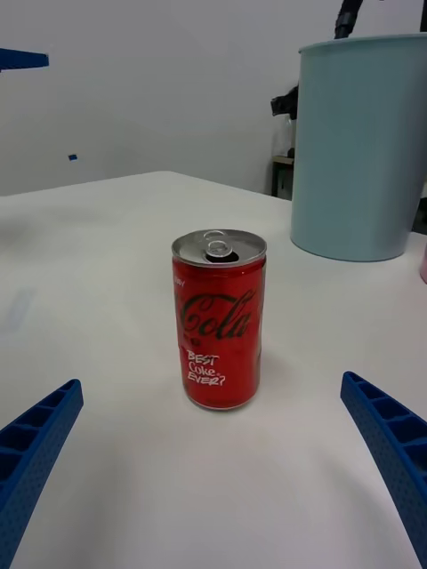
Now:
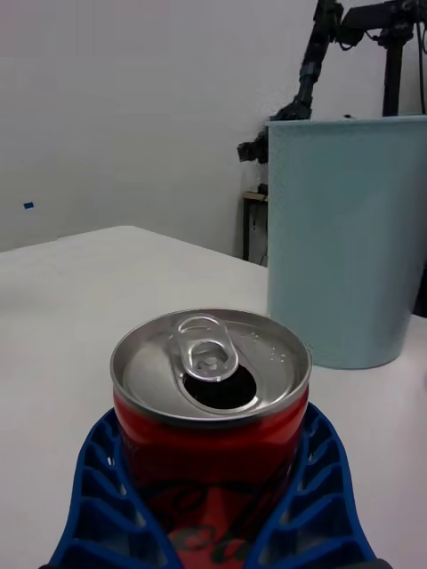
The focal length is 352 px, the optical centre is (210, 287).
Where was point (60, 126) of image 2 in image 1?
[104, 81]
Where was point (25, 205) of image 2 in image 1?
[69, 157]
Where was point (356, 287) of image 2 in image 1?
[363, 187]
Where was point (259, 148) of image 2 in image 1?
[290, 101]
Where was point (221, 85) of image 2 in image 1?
[258, 45]
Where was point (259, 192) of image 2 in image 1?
[288, 156]
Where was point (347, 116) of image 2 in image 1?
hidden
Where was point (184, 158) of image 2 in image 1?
[218, 118]
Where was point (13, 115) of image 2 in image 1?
[62, 68]
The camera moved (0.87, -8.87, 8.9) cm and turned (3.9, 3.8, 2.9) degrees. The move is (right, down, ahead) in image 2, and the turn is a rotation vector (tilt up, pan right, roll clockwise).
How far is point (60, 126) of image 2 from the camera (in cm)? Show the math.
Match in image 1: (104, 81)
Lens distortion: small
With the camera's turn undone = (104, 81) rotated by (-3.9, -3.8, -2.9) degrees = (73, 114)
Parallax in x = 73 - 60 = 13 px
Pixels from centre = 73 - 210 = -137 px
Depth = (focal length * move right - pixels from centre * move ahead) / parallax = (352 * 0.87 - (-137) * 8.9) / 13 = (306.24 - (-1219.3)) / 13 = 1525.54 / 13 = 117.3 cm
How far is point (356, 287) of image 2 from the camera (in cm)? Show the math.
Match in image 1: (363, 187)
Lens distortion: small
With the camera's turn undone = (363, 187) rotated by (-3.9, -3.8, -2.9) degrees = (329, 208)
Parallax in y = 208 - 287 = -79 px
Pixels from centre = 208 - 287 = -79 px
Depth = (focal length * move down - pixels from centre * move ahead) / parallax = (352 * (-8.87) - (-79) * 8.9) / (-79) = (-3122.24 - (-703.1)) / (-79) = -2419.14 / (-79) = 30.6 cm
